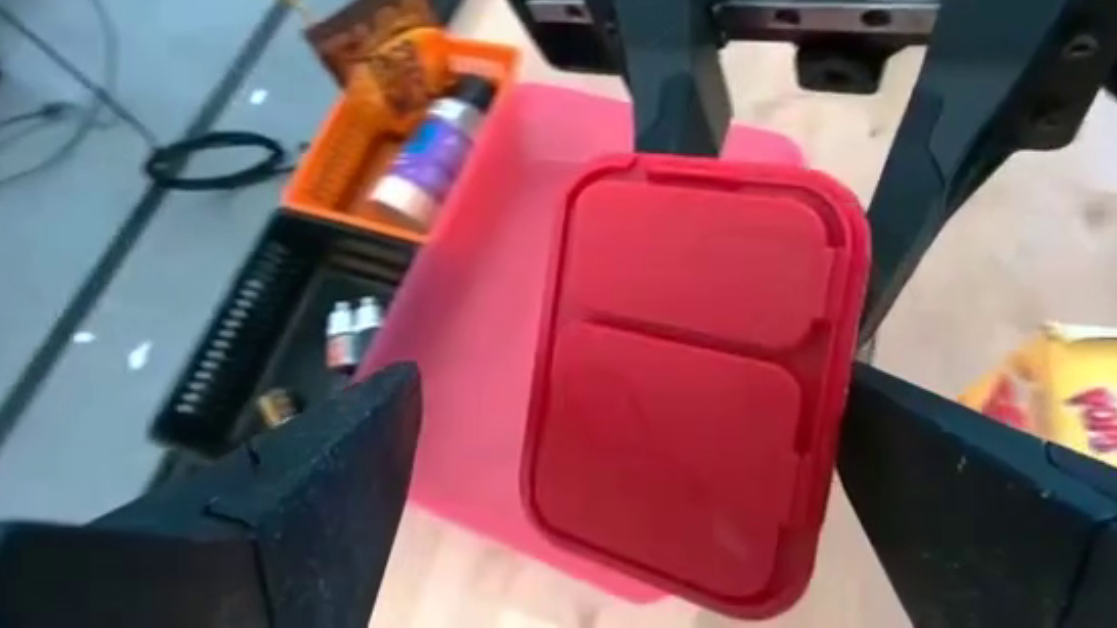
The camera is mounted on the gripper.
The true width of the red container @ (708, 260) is 4.5 cm.
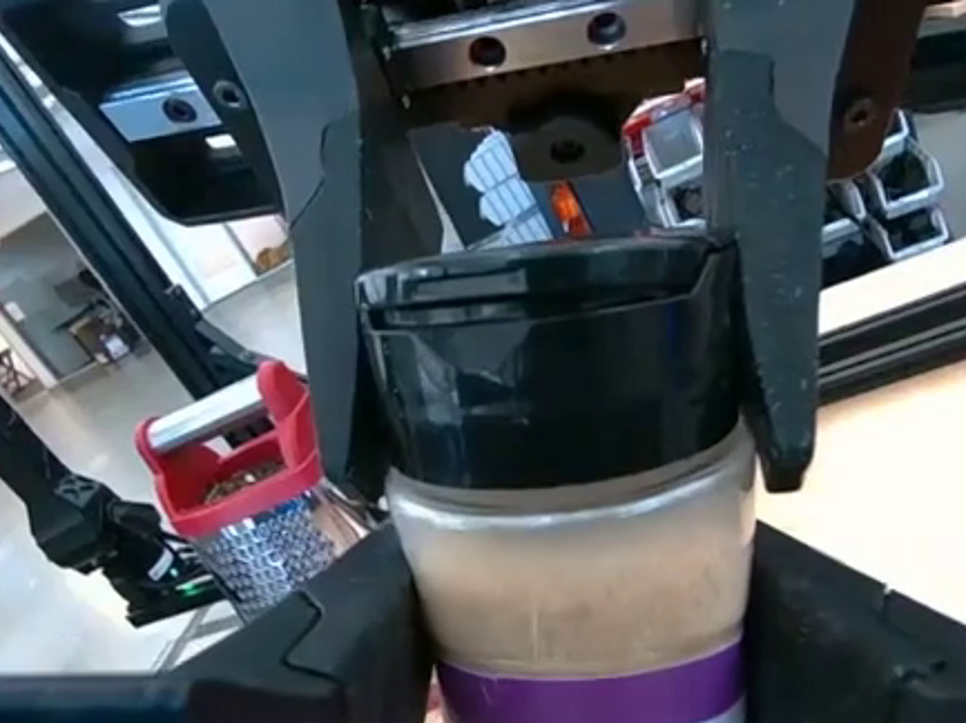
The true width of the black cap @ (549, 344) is 2.3 cm.
